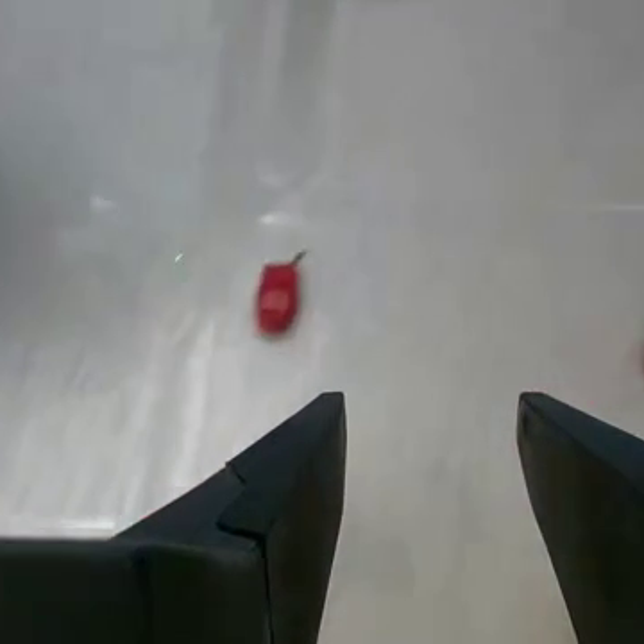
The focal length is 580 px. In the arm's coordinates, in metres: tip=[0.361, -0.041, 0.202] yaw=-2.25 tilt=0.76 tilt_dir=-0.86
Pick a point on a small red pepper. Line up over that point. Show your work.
Small red pepper: pixel (278, 294)
Where the gripper would land: (338, 515)
Offset right in the picture ~ -0.036 m
Offset up in the picture ~ 0.108 m
Picture right, in the arm's axes = (cos(yaw), sin(yaw)) = (cos(-2.25), sin(-2.25)) = (-0.628, -0.778)
Picture up, in the arm's axes = (-sin(yaw), cos(yaw)) = (0.778, -0.628)
Move = offset right * picture right + offset up * picture up = -0.036 * (-0.628, -0.778) + 0.108 * (0.778, -0.628) = (0.107, -0.040) m
Target = tip + move = (0.361, -0.041) + (0.107, -0.040) = (0.468, -0.081) m
Length of the move = sqrt(0.107**2 + (-0.040)**2) = 0.114 m
Lined up before the move (within 0.02 m)? 0.114 >= 0.02, so no
